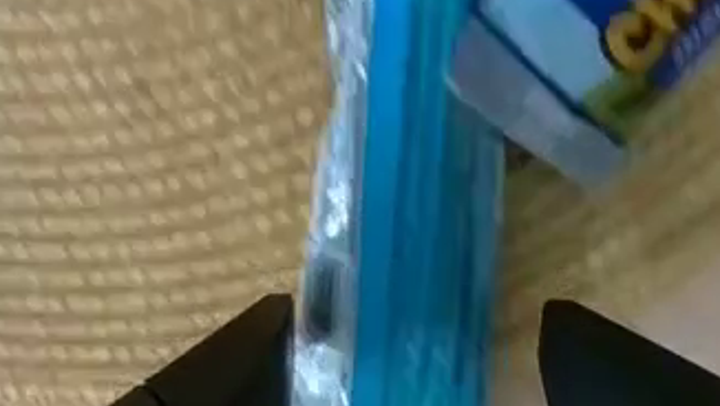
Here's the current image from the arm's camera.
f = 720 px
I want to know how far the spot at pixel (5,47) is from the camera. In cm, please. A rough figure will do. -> 13 cm
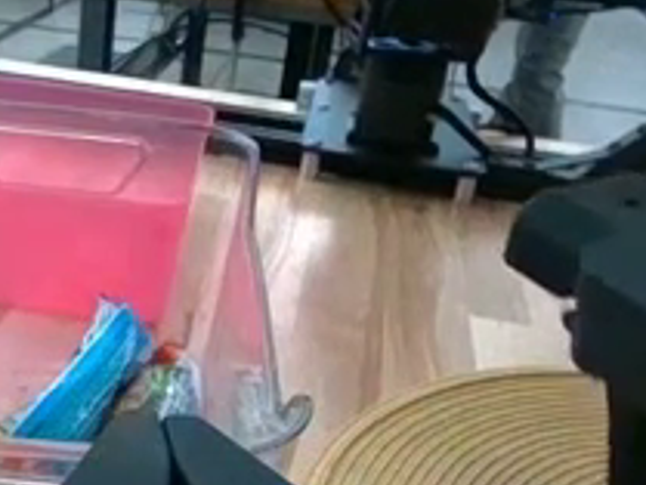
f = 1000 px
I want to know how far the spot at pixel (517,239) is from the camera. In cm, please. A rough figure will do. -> 36 cm
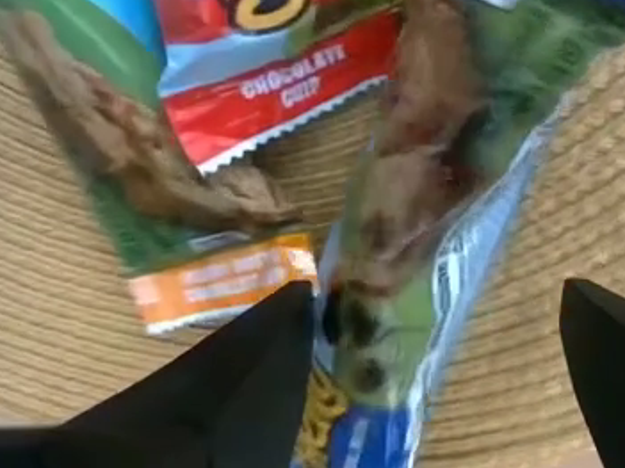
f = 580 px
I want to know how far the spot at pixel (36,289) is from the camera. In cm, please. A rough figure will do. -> 15 cm
